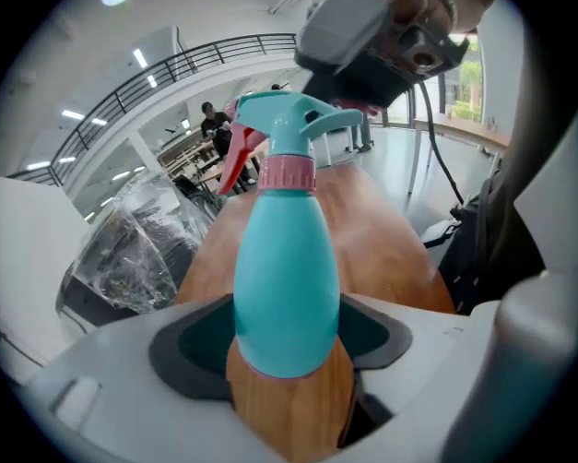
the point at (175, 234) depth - 0.451 meters
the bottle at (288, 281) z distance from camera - 0.060 meters
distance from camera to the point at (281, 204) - 0.065 meters
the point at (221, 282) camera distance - 0.292 meters
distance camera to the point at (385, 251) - 0.223 meters
